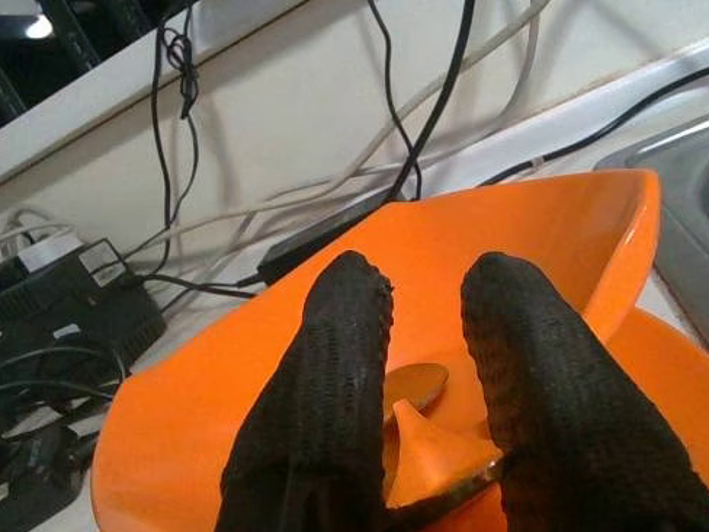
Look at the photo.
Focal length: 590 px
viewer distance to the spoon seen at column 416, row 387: 24 centimeters.
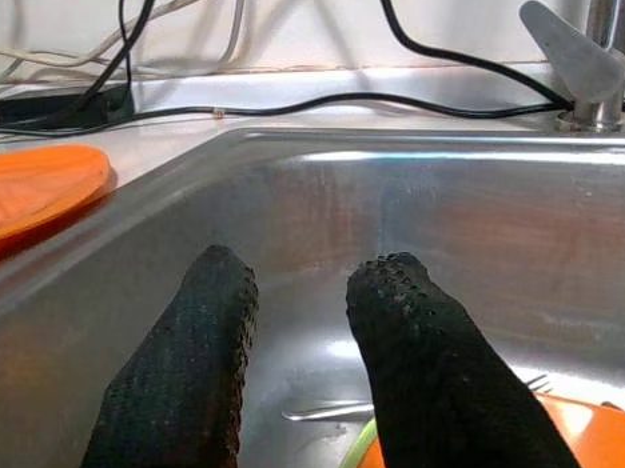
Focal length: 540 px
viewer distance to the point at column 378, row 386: 9 centimeters.
